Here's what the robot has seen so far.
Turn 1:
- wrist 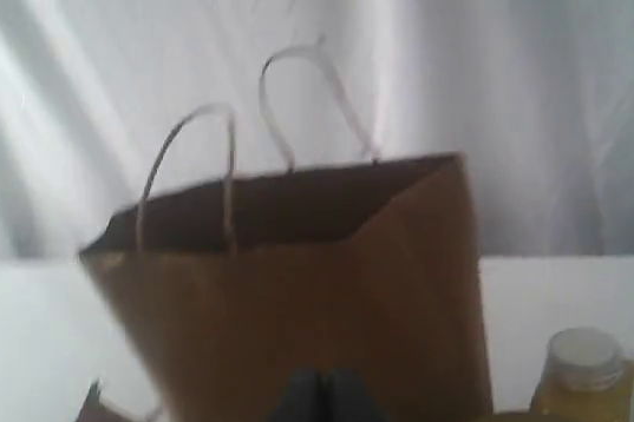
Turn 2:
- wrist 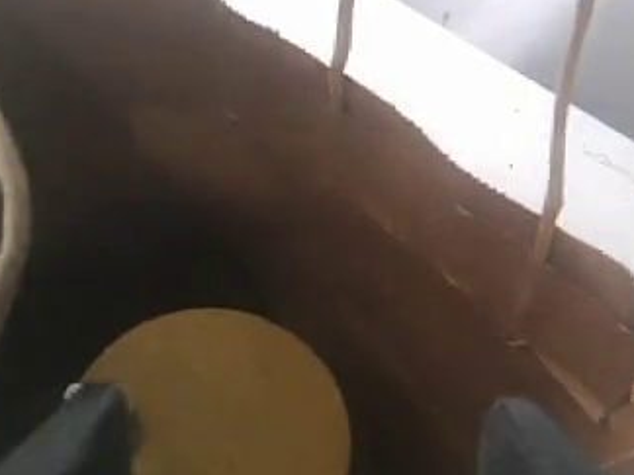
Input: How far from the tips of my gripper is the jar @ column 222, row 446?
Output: Approximately 19.4 centimetres
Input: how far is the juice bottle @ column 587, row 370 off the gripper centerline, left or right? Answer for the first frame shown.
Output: Right 16.1 centimetres
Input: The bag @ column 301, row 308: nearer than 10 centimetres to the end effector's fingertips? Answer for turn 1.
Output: No
